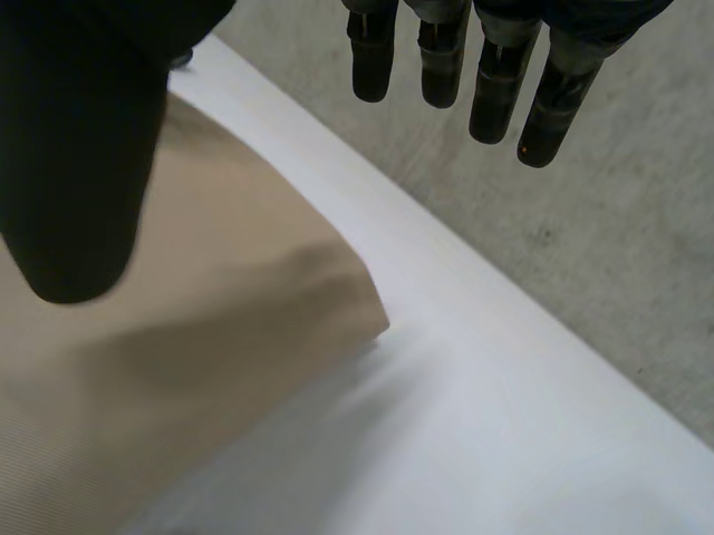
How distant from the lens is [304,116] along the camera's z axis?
0.693 metres

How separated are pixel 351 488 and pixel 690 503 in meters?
0.336

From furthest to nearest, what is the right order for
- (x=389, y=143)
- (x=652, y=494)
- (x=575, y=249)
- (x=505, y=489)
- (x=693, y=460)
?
(x=389, y=143) > (x=575, y=249) > (x=693, y=460) > (x=652, y=494) > (x=505, y=489)

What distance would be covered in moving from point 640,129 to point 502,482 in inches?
16.87

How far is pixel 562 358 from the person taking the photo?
18.38 inches

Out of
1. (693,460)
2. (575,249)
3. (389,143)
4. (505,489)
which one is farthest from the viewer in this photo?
(389,143)

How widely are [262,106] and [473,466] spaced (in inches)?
20.85

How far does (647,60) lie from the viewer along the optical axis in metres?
0.475

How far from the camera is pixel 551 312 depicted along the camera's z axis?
0.566m

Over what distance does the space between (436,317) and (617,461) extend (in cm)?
18.4

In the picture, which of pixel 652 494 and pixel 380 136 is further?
pixel 380 136

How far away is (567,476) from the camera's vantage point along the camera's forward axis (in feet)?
0.986

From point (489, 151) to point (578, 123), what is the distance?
0.109 meters

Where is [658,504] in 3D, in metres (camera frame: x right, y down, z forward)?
(0.236, 0.186, 0.336)

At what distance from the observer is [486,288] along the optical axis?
1.684ft

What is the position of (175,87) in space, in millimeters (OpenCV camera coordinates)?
(-197, -196, 485)

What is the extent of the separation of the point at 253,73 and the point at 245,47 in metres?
0.076

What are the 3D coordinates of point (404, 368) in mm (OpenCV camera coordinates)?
(35, 71, 301)

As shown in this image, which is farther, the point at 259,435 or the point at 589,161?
the point at 589,161

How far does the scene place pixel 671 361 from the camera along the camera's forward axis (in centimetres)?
50.3

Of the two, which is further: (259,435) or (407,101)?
(407,101)

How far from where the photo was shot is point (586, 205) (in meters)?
0.528

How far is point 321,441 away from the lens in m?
0.218
